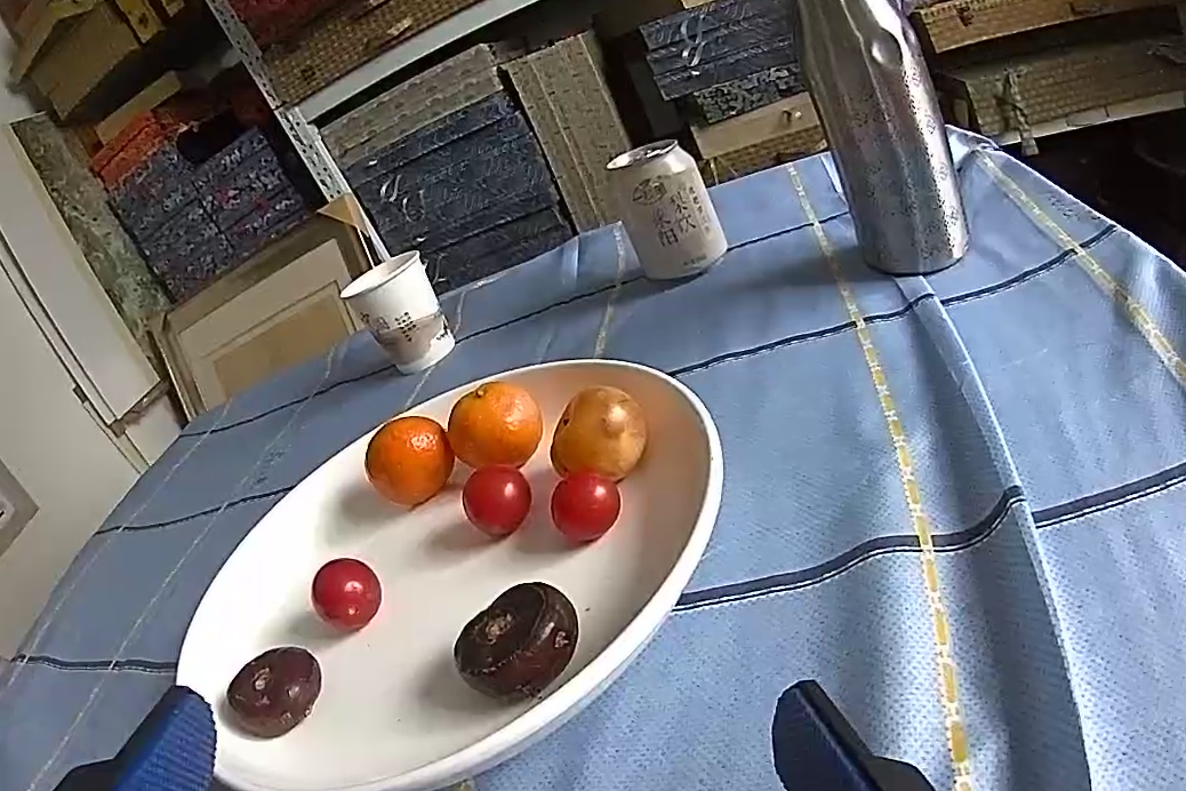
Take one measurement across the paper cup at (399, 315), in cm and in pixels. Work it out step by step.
Real span: about 6.0 cm
Edge pixels: (368, 331), (437, 297)
Apparent span = sqrt((437 - 368)^2 + (331 - 297)^2) = 77 px
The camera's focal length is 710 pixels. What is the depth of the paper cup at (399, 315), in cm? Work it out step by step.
Depth = focal length * real span / apparent span = 710 * 6.0 / 77 = 55.3 cm
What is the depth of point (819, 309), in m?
0.35
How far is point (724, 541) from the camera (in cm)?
25.6
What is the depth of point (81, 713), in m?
0.39
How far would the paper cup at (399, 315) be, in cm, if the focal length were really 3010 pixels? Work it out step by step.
Depth = focal length * real span / apparent span = 3010 * 6.0 / 77 = 234.5 cm
